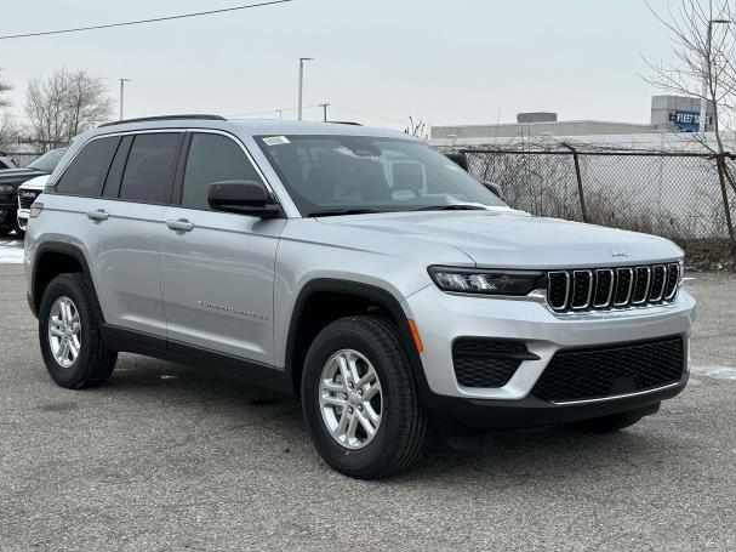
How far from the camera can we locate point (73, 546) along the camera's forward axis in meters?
4.31

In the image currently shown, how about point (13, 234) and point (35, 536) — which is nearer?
point (35, 536)

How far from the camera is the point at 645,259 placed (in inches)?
208

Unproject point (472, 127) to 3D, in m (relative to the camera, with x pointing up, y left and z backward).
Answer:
(7.59, -5.35, -55.42)

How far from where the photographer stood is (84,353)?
23.6 ft

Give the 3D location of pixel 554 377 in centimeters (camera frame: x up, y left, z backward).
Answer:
(-46, -84, -488)

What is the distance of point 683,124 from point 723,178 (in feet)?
130

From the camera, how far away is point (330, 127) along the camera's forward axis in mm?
6585

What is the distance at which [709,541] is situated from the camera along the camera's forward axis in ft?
14.6

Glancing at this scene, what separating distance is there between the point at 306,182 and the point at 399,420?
1.60 meters

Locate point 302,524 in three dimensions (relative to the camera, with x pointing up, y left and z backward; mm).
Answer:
(-1063, 280, -4606)

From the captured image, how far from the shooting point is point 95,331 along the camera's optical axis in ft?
23.5

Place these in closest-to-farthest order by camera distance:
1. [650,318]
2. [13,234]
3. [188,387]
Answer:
[650,318]
[188,387]
[13,234]

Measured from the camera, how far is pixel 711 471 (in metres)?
5.51

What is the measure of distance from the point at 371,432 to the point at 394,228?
3.30ft

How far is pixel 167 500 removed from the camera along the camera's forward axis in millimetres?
4918

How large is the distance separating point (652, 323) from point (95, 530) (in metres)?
2.75

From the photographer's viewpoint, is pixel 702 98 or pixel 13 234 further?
pixel 13 234

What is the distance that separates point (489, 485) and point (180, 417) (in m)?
2.21

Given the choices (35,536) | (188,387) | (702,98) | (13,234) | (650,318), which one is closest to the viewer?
(35,536)

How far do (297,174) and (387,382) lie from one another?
1511mm

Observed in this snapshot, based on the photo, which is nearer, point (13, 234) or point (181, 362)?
point (181, 362)

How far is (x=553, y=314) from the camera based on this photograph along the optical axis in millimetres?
4865
